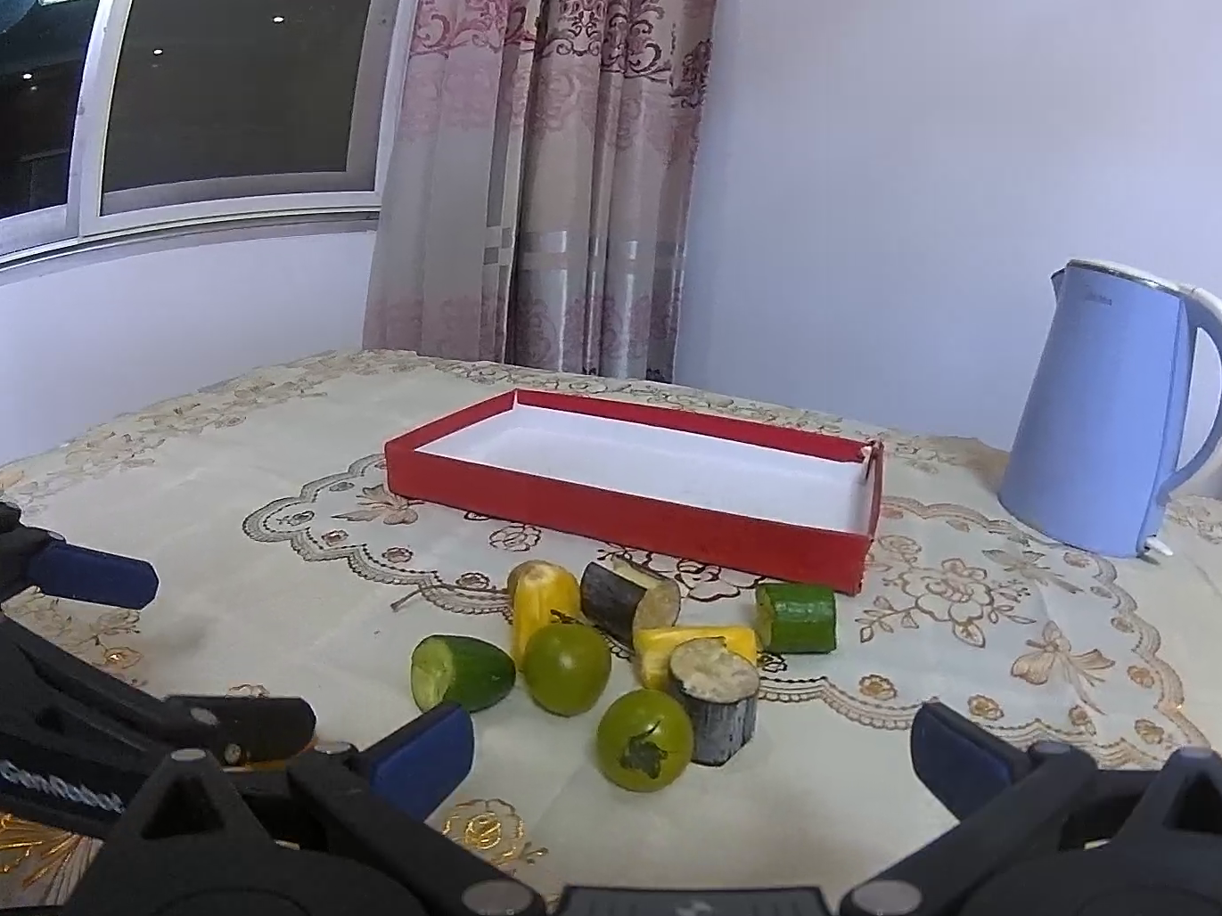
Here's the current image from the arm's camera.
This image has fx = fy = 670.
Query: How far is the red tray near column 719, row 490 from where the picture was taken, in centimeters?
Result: 48.1
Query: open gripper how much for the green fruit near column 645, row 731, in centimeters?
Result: 3.3
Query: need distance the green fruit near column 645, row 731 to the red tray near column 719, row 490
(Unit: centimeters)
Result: 29.1
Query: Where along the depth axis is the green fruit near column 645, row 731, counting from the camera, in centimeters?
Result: 21.0
